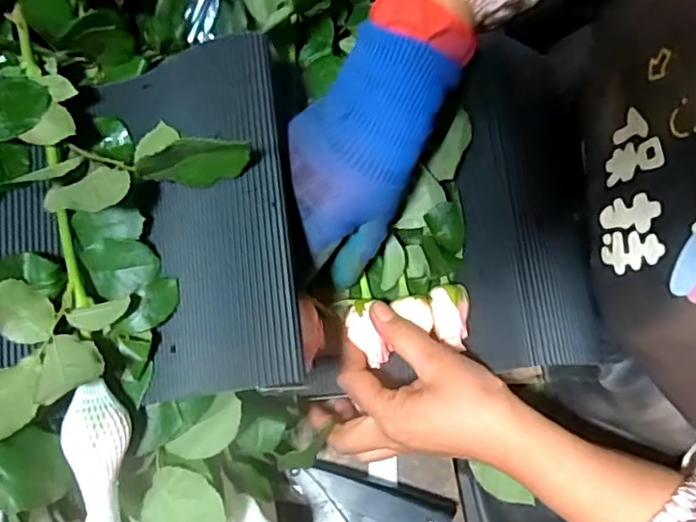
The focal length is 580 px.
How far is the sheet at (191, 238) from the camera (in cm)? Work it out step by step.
Edges: (196, 44), (259, 391)
Real size ≈ 20.6 cm
Size in the image = √((259 - 196)² + (391 - 44)²) = 353 px
Distance = focal length · real size / size in the image = 580 · 20.6 / 353 = 33.8 cm
